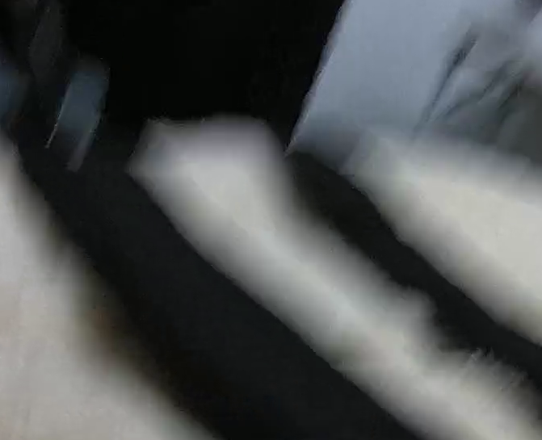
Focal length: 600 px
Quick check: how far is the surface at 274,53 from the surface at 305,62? A straight line from the surface at 274,53 to the surface at 305,62 would be 0.4 feet long.
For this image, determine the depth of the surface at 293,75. By my estimate, the surface at 293,75 is 6.0 feet from the camera.
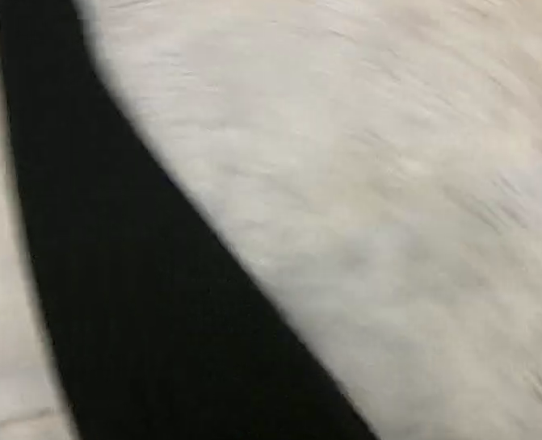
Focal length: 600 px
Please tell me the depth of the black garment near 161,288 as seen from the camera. The z-distance from the camera to the black garment near 161,288 is 0.5 feet.
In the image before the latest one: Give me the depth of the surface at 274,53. The camera's distance to the surface at 274,53 comes out to 5.8 feet.
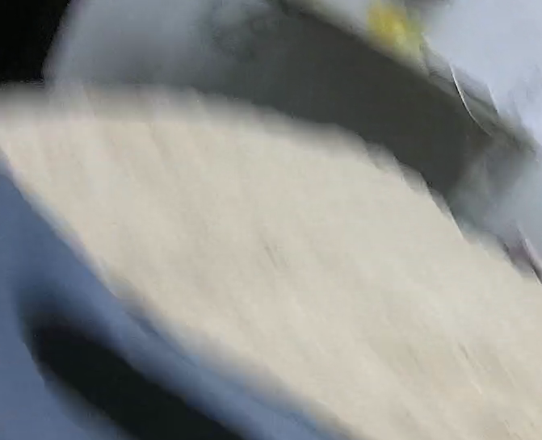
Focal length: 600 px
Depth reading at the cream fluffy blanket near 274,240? The depth of the cream fluffy blanket near 274,240 is 1.7 feet.
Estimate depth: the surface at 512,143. Along the camera's viewing axis, the surface at 512,143 is 4.4 feet out.
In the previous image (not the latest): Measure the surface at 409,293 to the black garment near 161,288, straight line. Measured point to point, the surface at 409,293 and the black garment near 161,288 are 0.2 feet apart.
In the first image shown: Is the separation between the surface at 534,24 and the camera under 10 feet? yes
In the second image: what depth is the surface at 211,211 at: Along the camera's viewing axis, the surface at 211,211 is 0.5 feet out.
